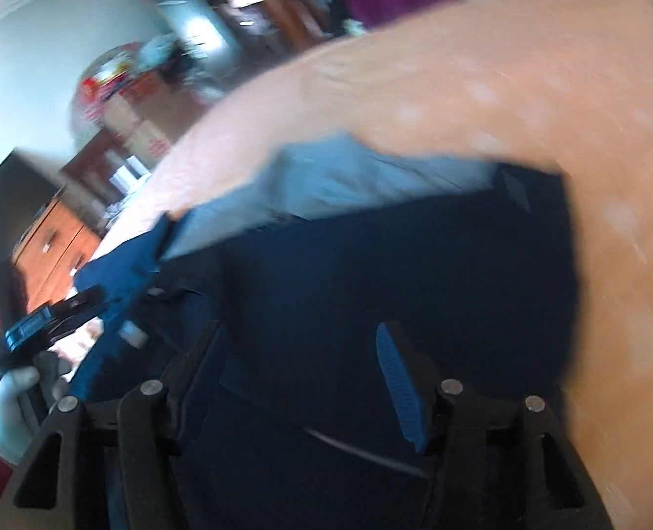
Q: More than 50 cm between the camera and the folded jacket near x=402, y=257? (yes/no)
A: no
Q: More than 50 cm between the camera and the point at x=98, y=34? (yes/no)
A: yes
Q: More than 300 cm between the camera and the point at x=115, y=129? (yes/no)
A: no
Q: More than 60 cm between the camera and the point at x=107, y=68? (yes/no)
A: yes
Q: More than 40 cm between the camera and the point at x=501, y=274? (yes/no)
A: no
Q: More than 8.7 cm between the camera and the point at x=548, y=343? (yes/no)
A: yes
